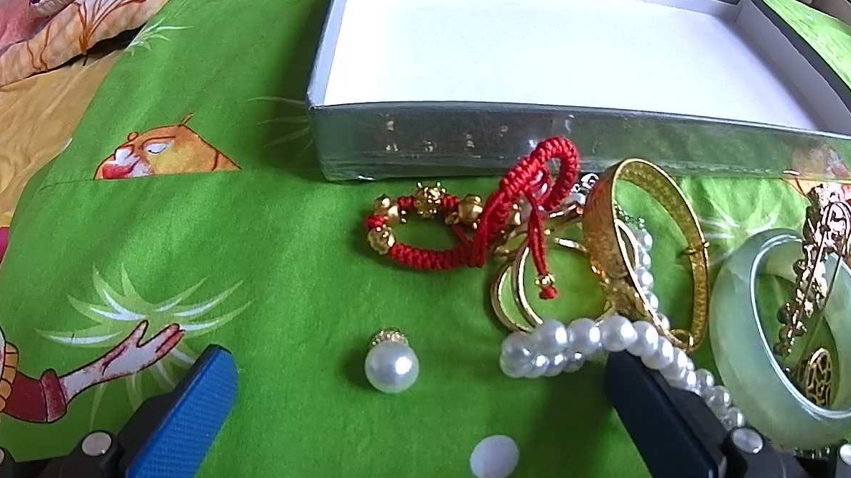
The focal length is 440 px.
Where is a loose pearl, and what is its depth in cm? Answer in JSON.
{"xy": [391, 369], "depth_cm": 10.5}
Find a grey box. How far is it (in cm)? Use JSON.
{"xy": [465, 145], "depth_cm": 13.8}
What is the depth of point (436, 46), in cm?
20.2
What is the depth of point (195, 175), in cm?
15.4
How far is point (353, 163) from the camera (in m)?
0.142
